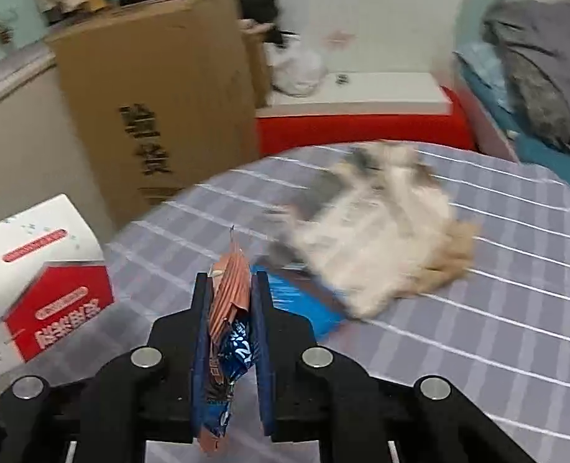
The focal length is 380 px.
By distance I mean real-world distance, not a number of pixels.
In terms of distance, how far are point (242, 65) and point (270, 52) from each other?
25.8 cm

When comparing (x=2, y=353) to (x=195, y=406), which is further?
(x=2, y=353)

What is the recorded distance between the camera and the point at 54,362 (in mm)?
248

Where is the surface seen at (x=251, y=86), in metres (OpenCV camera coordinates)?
(-0.100, -0.457, 1.151)

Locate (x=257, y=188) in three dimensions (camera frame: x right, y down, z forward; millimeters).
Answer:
(-28, -44, 395)

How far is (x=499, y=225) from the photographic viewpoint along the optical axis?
320 mm

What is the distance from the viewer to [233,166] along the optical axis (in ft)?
3.321

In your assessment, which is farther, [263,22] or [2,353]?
[263,22]

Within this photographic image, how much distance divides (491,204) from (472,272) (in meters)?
0.096

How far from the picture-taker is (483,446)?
0.058 meters

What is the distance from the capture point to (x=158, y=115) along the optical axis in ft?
2.972

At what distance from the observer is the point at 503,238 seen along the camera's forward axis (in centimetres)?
30.8

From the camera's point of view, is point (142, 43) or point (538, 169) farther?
point (142, 43)

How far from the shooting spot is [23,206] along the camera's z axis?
0.804 metres

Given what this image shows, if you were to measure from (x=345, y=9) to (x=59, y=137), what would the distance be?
3.718ft

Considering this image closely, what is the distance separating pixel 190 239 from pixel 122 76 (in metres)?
0.697

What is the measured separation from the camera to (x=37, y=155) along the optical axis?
0.835 meters

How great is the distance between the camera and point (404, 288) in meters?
0.275

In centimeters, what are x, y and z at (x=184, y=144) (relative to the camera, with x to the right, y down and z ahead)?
(-26.2, -22.7, 96.4)

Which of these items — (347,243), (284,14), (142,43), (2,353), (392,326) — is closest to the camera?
(2,353)

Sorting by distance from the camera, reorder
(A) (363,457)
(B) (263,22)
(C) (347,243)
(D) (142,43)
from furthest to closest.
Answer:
1. (B) (263,22)
2. (D) (142,43)
3. (C) (347,243)
4. (A) (363,457)

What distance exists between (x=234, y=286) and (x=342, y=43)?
4.945ft

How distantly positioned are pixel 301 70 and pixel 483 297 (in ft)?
3.900
